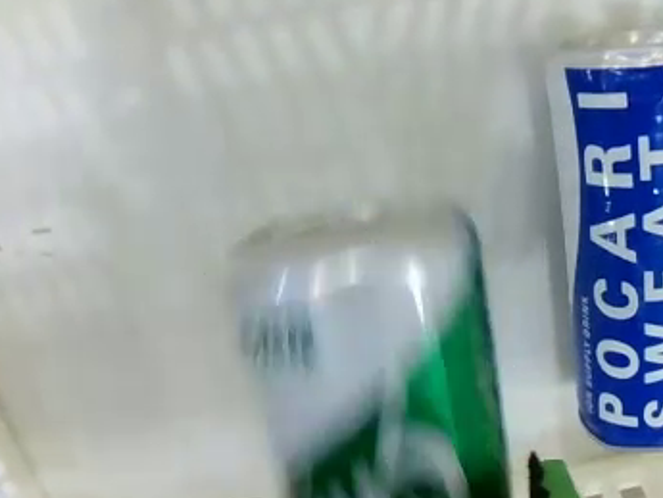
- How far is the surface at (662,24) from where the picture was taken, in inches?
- Close to 8.2 inches.
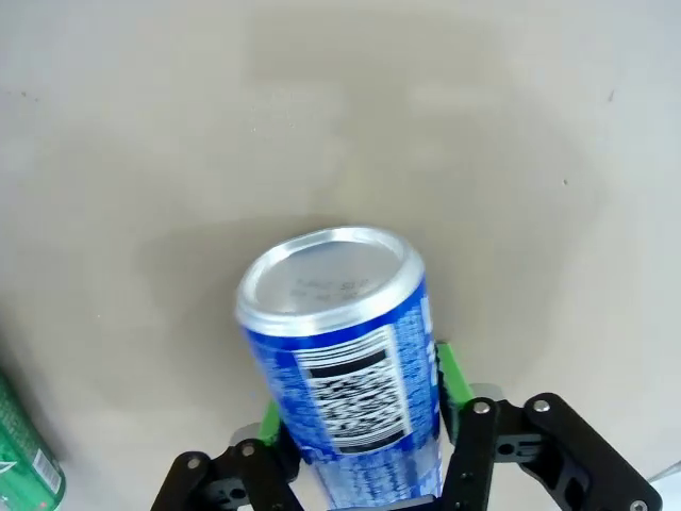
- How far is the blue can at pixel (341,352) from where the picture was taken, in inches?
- Close to 3.2 inches.
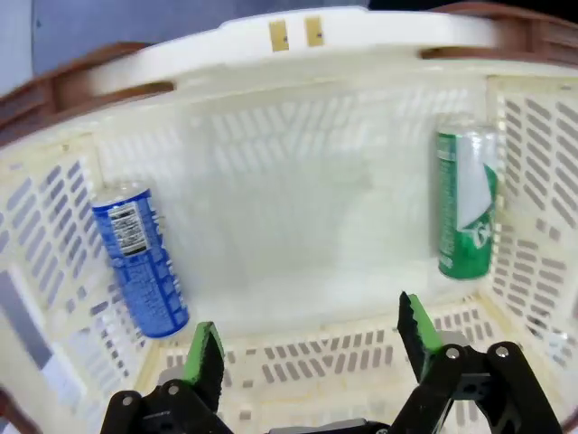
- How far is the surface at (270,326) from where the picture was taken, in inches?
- Close to 12.7 inches.
